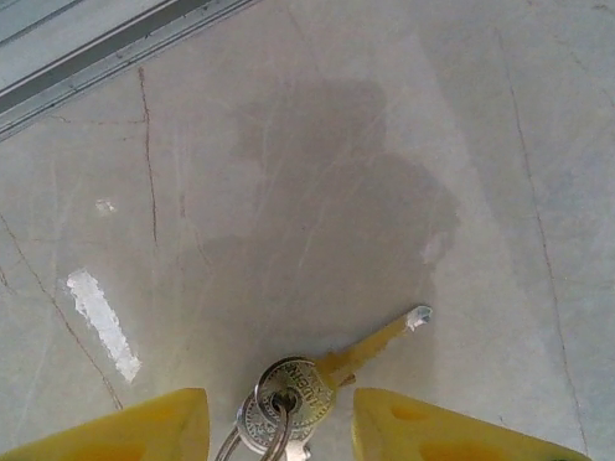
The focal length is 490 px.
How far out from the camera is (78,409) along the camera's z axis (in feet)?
0.342

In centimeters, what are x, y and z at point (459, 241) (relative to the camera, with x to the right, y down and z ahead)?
(3.0, 0.2, 9.8)

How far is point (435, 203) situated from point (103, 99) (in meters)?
0.068

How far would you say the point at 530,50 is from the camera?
92 millimetres

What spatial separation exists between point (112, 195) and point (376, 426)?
0.066 m

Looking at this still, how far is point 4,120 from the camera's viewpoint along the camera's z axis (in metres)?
0.094

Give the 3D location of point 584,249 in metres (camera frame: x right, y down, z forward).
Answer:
(0.054, 0.004, 0.099)

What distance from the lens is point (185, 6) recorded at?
92 millimetres

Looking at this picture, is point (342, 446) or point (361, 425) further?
point (342, 446)

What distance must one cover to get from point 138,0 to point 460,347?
95mm

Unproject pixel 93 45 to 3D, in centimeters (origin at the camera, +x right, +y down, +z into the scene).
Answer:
(-4.2, -3.6, 9.3)

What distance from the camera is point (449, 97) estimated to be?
3.67 inches

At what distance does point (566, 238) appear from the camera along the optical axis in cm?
9.8

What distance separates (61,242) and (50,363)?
0.028 meters

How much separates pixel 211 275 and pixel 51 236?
34 mm

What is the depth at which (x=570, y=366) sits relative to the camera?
10.3cm

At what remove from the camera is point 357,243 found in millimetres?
98

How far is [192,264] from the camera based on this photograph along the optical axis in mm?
99

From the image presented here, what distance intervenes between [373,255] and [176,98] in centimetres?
5.0
